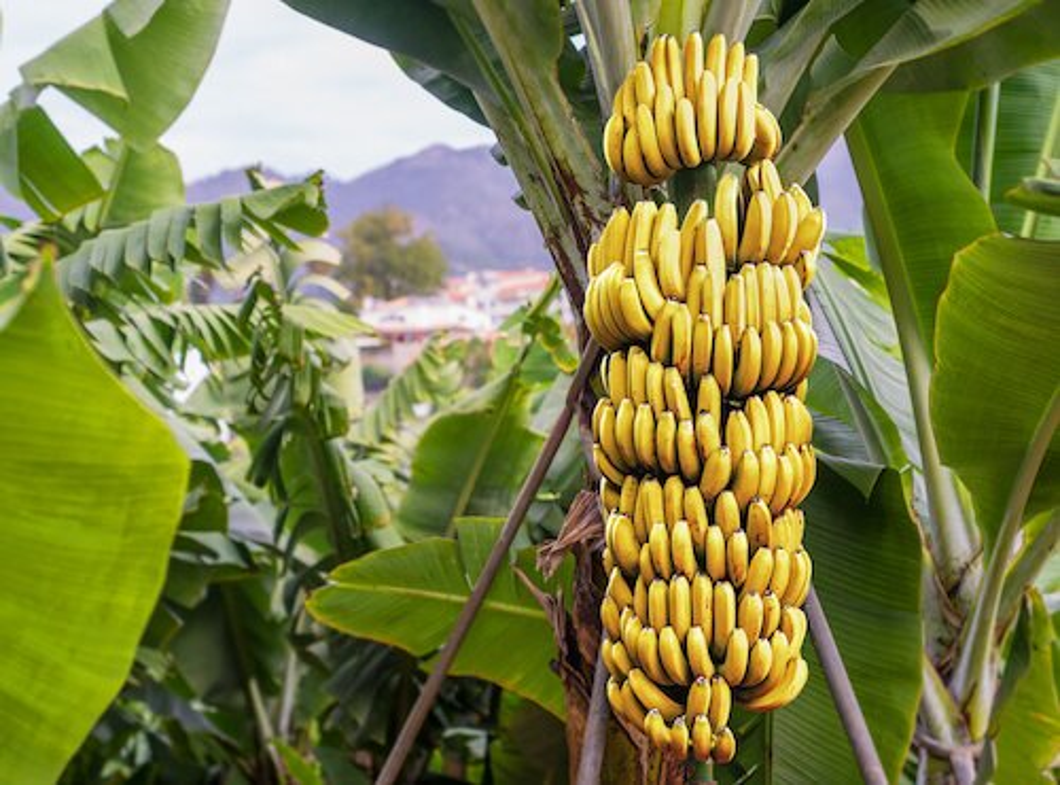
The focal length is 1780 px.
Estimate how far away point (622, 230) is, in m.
2.894
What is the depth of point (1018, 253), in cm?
314.8
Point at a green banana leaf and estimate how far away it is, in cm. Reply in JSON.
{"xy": [916, 198], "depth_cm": 376.6}
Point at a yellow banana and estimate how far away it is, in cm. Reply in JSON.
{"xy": [728, 213], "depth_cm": 285.7}
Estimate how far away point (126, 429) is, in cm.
259.7
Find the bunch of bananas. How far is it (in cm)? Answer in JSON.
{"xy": [700, 416], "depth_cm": 280.8}
